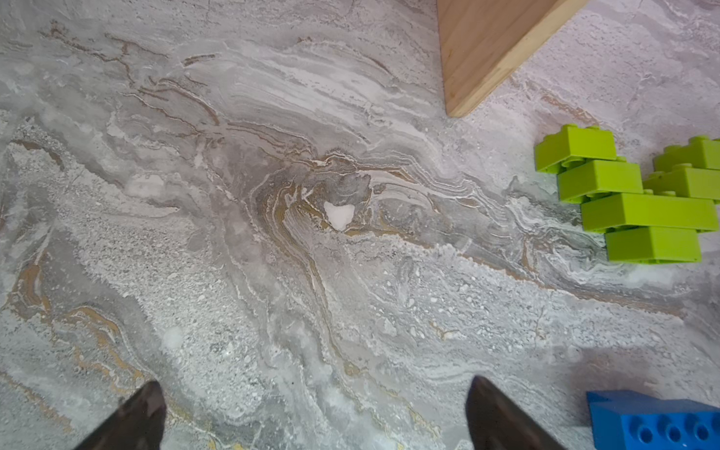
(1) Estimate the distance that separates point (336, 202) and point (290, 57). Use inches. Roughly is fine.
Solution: It comes to 4 inches.
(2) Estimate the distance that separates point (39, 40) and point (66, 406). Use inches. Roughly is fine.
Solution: It comes to 9 inches.
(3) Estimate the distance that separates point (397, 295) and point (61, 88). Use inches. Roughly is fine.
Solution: It comes to 10 inches.
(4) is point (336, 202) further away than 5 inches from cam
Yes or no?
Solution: Yes.
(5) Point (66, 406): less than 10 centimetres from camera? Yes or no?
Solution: No.
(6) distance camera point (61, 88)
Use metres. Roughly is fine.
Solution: Roughly 0.20 metres.
